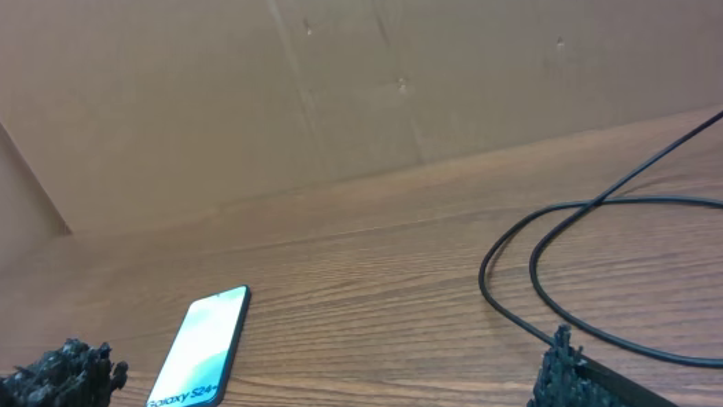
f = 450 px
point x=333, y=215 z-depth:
60 cm
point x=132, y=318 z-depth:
53 cm
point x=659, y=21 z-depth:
50 cm
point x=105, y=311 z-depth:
57 cm
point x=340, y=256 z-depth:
50 cm
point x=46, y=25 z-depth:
71 cm
